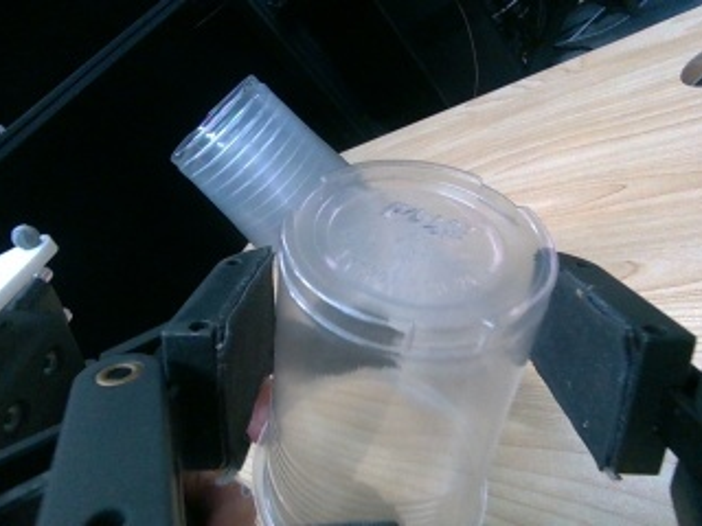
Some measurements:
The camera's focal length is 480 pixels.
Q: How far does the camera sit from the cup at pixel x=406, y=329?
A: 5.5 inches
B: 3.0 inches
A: B
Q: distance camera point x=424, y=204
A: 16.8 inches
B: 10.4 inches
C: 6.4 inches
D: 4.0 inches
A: D
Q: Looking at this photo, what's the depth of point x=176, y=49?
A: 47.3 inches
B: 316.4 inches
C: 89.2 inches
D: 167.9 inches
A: A
